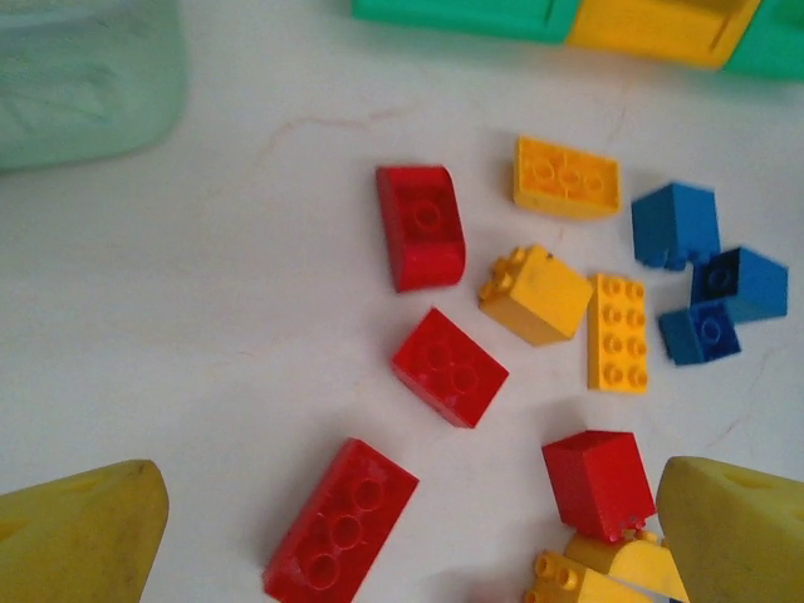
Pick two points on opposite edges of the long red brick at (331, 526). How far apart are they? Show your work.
True size ≈ 3.4 cm
Edges: (302, 510), (378, 554)
Size in the image = √((378 − 302)² + (554 − 510)²) = 88 px
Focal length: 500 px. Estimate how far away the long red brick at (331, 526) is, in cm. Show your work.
Distance = focal length × true size / size in the image = 500 × 3.4 / 88 = 19.3 cm
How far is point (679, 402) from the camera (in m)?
0.283
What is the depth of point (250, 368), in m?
0.212
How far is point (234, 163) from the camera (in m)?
0.227
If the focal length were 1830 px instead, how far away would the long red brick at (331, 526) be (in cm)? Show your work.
Distance = focal length × true size / size in the image = 1830 × 3.4 / 88 = 70.7 cm
